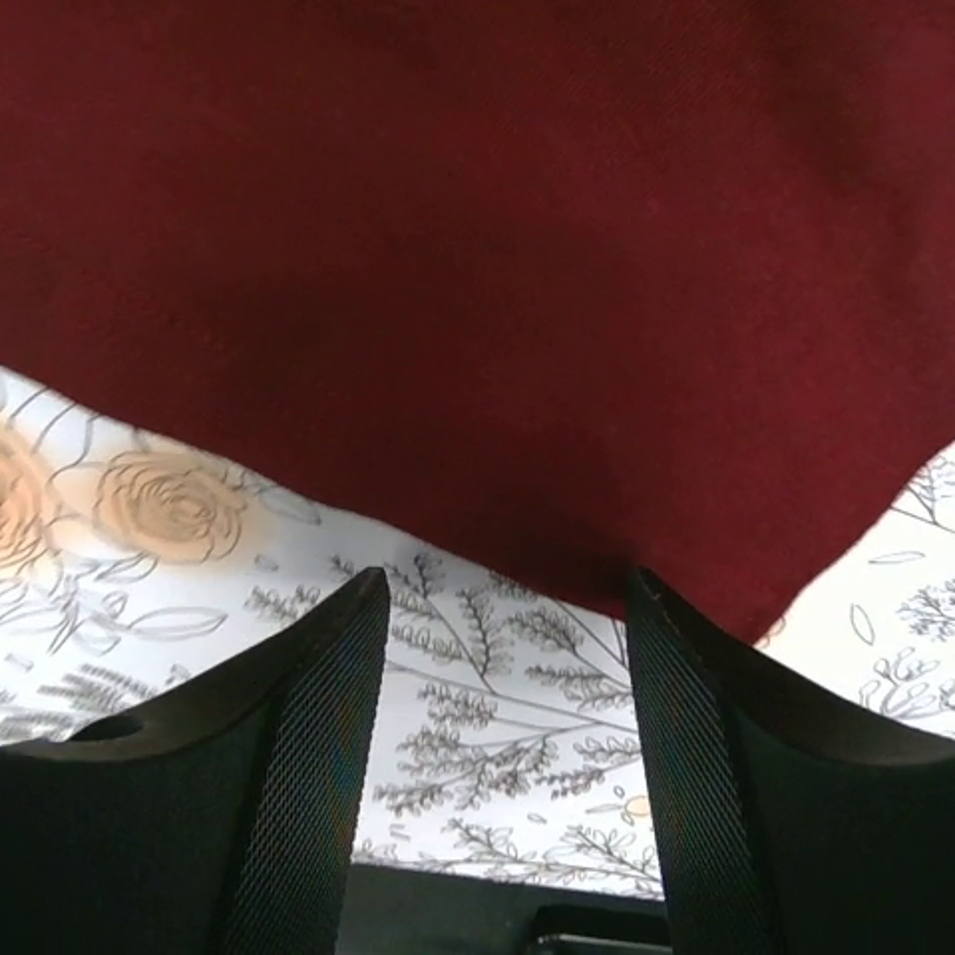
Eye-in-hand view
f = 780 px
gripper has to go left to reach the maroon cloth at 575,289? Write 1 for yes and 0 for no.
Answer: 0
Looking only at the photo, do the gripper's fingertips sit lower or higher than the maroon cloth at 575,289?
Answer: lower
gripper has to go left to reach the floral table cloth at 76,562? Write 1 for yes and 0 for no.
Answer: 1
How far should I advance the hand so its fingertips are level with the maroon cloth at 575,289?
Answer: 1.9 centimetres
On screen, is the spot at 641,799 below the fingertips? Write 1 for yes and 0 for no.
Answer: 1
